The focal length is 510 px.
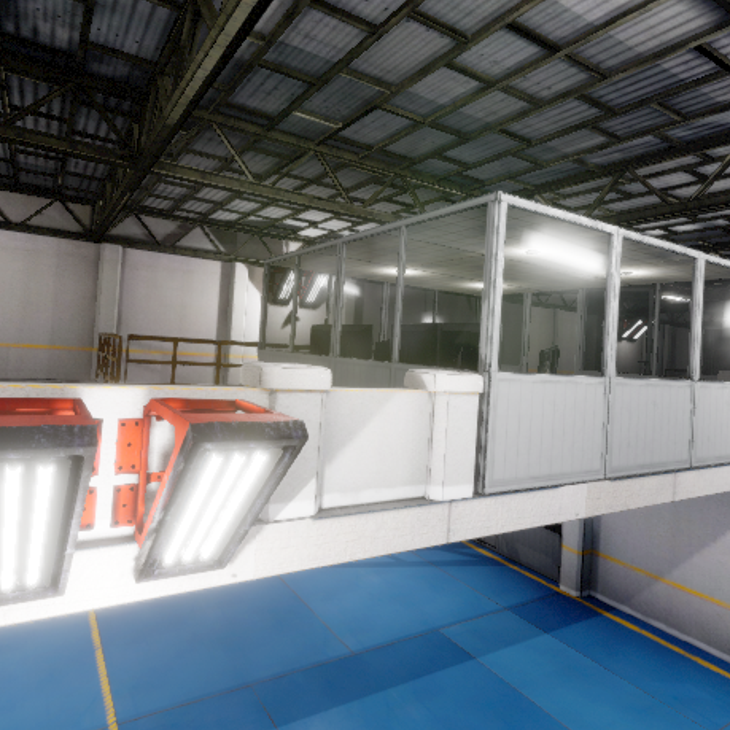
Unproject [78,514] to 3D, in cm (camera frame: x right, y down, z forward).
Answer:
(-139, 72, 244)

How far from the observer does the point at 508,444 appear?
532 centimetres

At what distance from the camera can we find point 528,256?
7.85 metres

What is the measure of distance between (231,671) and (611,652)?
7.22 metres

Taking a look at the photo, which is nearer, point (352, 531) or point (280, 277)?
point (352, 531)

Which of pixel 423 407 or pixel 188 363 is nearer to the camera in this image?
pixel 423 407

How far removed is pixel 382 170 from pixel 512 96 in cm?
330

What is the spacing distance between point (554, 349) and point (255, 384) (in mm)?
4688

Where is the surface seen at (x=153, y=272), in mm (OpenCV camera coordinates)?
(-6259, -2745, 14522)

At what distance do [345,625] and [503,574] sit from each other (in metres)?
5.00

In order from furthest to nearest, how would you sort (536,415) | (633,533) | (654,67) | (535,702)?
1. (633,533)
2. (535,702)
3. (654,67)
4. (536,415)

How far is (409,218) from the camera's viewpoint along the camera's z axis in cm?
618

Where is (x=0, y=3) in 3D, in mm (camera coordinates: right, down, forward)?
(-4124, -4089, 5279)

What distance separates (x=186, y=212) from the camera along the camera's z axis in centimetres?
1403

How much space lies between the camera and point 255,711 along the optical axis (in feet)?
26.0

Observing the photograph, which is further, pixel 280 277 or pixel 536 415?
pixel 280 277

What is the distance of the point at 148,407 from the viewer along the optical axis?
10.6 feet

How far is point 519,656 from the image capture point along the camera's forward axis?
1008 centimetres

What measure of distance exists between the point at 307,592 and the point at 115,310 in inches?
355

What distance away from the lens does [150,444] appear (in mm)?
3420

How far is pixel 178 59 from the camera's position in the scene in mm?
5263

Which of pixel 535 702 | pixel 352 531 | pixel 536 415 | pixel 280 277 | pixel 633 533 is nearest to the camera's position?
pixel 352 531

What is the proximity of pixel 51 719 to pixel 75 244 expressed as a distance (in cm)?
1087
